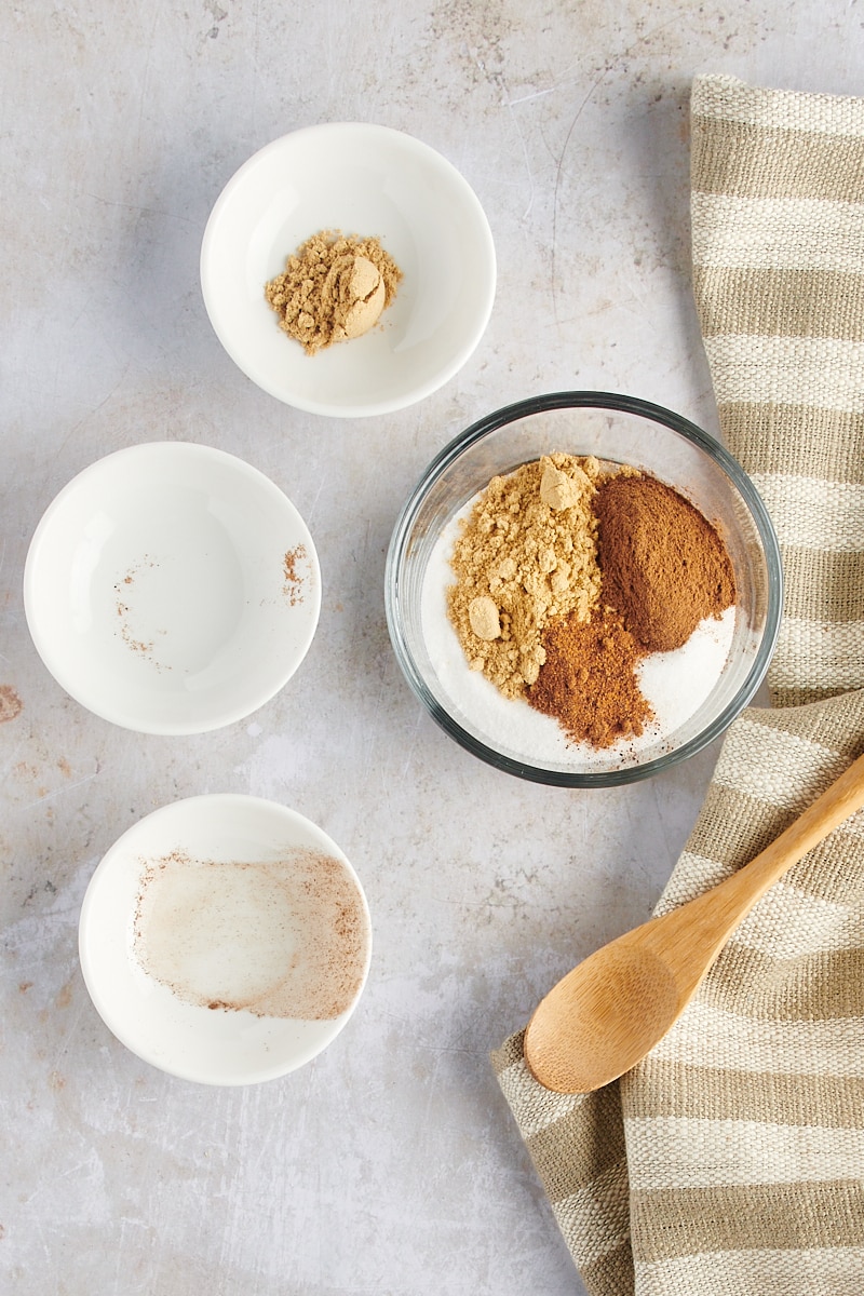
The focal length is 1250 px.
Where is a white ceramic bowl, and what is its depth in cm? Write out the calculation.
Location: (171, 588)
Endpoints: (26, 562), (316, 616)
Span in pixels = √((316 - 26)² + (616 - 562)²) = 295 px
True span ≈ 9.1 cm
Distance = focal length · true span / span in pixels = 1250 · 9.1 / 295 = 38.6 cm
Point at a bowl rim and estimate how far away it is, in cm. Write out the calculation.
Location: (664, 421)
Endpoints: (576, 786), (598, 394)
Span in pixels = √((598 - 576)² + (786 - 394)²) = 393 px
True span ≈ 11.8 cm
Distance = focal length · true span / span in pixels = 1250 · 11.8 / 393 = 37.5 cm
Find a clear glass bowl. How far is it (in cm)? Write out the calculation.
Location: (622, 446)
Endpoints: (408, 679), (742, 473)
Span in pixels = √((742 - 408)² + (679 - 473)²) = 392 px
True span ≈ 12.0 cm
Distance = focal length · true span / span in pixels = 1250 · 12.0 / 392 = 38.3 cm
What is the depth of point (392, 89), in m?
0.399
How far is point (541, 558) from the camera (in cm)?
36.3
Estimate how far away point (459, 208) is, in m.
0.381
